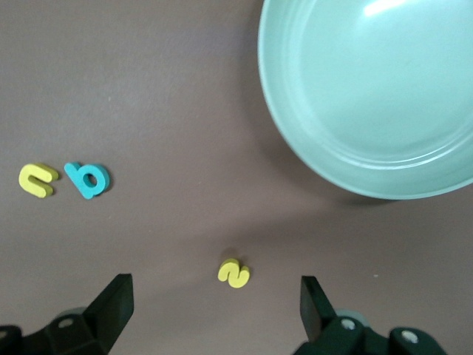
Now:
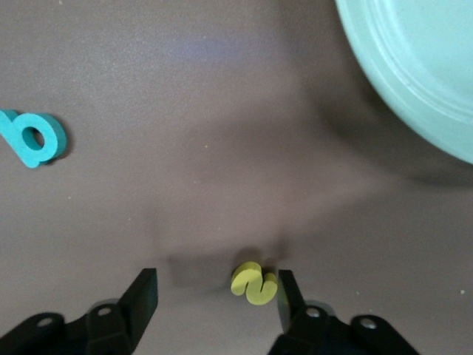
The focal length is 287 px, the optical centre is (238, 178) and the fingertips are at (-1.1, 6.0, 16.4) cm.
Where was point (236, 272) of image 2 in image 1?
[221, 265]
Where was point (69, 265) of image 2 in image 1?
[108, 264]
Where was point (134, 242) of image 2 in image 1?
[153, 247]
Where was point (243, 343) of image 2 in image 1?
[227, 316]
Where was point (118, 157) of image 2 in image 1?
[142, 190]
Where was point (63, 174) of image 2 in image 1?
[107, 202]
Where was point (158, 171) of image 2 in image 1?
[168, 199]
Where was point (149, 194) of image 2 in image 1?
[163, 214]
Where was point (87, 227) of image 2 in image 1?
[121, 237]
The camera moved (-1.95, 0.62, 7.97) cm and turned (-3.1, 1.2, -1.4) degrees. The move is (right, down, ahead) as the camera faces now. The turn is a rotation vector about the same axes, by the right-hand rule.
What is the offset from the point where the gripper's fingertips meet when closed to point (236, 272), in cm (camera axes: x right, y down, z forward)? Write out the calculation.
Match in image 1: (221, 265)
Lens distortion: small
Corrected for the turn = (221, 265) rotated by (3.1, -1.2, 1.4) degrees = (213, 248)
Parallax in y = 248 - 272 = -24 px
Pixels from centre = 248 - 178 = 70 px
Depth = (focal length * move down - pixels from centre * move ahead) / parallax = (287 * 0.62 - 70 * 7.97) / (-24) = (177.94 - 557.9) / (-24) = -379.96 / (-24) = 15.8 cm
Right of the camera = (x - centre x) * depth / focal length = (236 - 238) * 15.8 / 287 = -0.1 cm
Down from the camera = (y - centre y) * depth / focal length = (272 - 178) * 15.8 / 287 = 5.2 cm
From the fingertips = (right, down, depth) - fingertips = (-0.1, 5.2, 15.8) - (-1.1, 6.0, 16.4) = (1.0, -0.8, -0.6) cm
Between the fingers? yes
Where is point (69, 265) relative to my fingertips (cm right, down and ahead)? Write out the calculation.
Match in image 1: (108, 264)
Lens distortion: small
Corrected for the turn = (108, 264) rotated by (3.1, -1.2, 1.4) degrees = (101, 245)
Parallax in x = 101 - 69 = 32 px
Pixels from centre = 101 - 238 = -137 px
Depth = (focal length * move right - pixels from centre * move ahead) / parallax = (287 * (-1.95) - (-137) * 7.97) / 32 = (-559.65 - (-1091.89)) / 32 = 532.24 / 32 = 16.6 cm
Right of the camera = (x - centre x) * depth / focal length = (69 - 238) * 16.6 / 287 = -9.8 cm
Down from the camera = (y - centre y) * depth / focal length = (265 - 178) * 16.6 / 287 = 5.0 cm
From the fingertips = (right, down, depth) - fingertips = (-9.8, 5.0, 16.6) - (-1.1, 6.0, 16.4) = (-8.7, -1.0, 0.2) cm
Between the fingers? no
